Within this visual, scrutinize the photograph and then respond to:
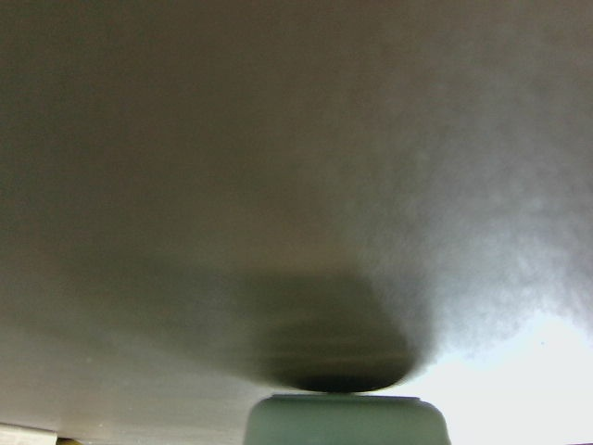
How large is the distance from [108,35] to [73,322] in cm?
6.8

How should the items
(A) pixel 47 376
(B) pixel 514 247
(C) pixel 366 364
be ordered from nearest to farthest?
1. (B) pixel 514 247
2. (C) pixel 366 364
3. (A) pixel 47 376

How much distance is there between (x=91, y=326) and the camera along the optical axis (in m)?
0.08

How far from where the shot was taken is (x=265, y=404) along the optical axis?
105mm

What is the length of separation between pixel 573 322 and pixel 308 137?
0.209 feet

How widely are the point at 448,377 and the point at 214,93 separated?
109 millimetres

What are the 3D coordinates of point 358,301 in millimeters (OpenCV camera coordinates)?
(9, 12, 66)

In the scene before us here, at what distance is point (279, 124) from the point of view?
3.3 centimetres

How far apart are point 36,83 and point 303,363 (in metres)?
0.09

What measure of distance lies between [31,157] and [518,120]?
40 millimetres

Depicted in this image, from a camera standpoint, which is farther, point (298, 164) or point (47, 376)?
point (47, 376)

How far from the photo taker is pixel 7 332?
8.7 cm

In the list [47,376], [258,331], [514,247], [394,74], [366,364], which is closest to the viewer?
[394,74]

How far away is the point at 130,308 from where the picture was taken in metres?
0.07

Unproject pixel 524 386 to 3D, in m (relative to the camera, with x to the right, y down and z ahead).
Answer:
(0.066, 0.048, 0.124)

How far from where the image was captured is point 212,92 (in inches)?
1.21

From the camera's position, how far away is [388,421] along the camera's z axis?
0.10 meters

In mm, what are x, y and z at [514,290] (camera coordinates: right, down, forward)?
(31, 10, 61)

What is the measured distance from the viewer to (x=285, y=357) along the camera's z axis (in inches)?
3.91

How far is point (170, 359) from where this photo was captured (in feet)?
0.34

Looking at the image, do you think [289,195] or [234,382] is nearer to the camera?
[289,195]

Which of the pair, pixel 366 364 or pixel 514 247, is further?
pixel 366 364

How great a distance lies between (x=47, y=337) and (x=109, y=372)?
3.6cm
